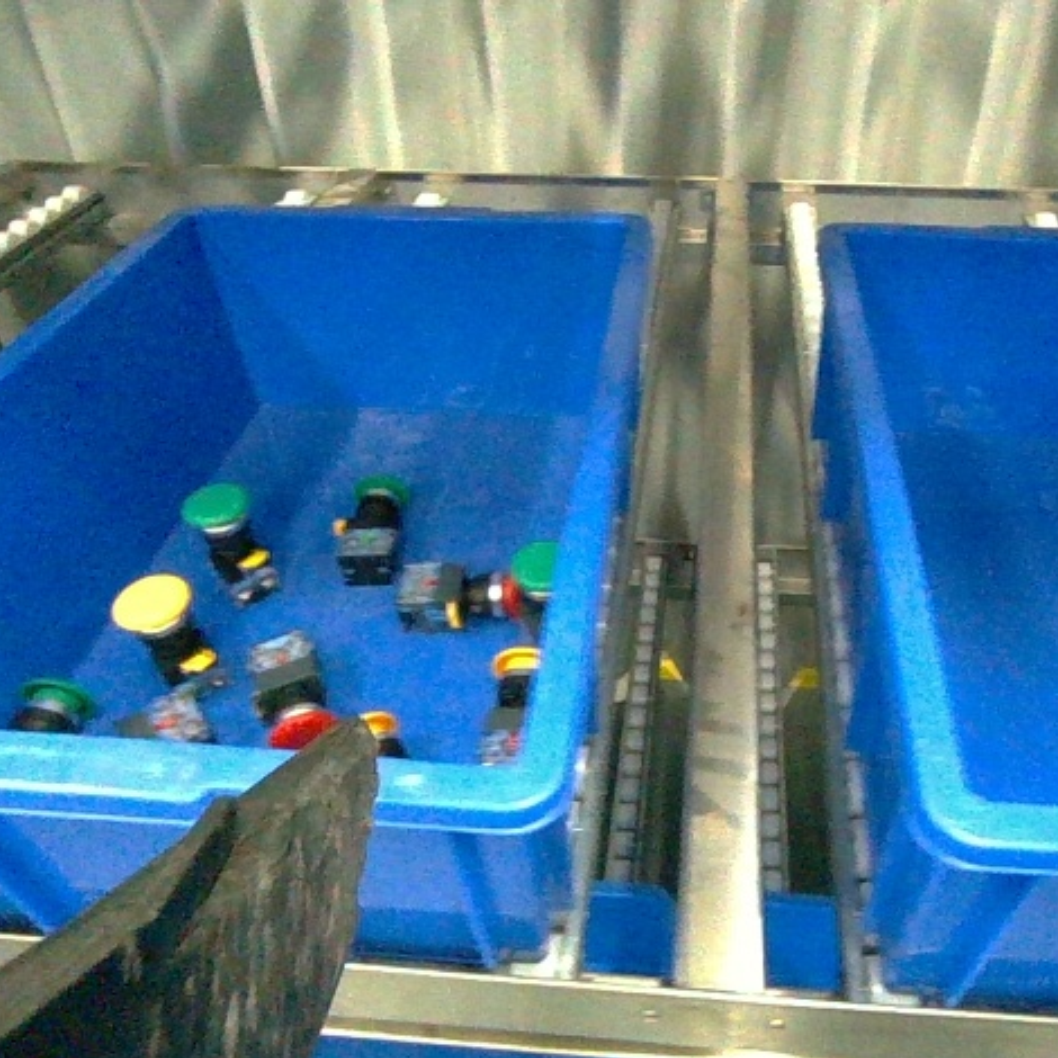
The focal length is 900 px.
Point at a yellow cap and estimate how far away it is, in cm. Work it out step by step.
Pixel: (151, 606)
Edge pixels: (113, 605), (190, 605)
Span in the image = 190 - 113 = 77 px
Physical span ≈ 4.3 cm
Distance = focal length · physical span / span in the image = 900 · 4.3 / 77 = 50.3 cm
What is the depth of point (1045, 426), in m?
0.737
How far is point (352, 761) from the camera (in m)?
0.095
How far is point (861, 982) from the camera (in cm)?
39.6
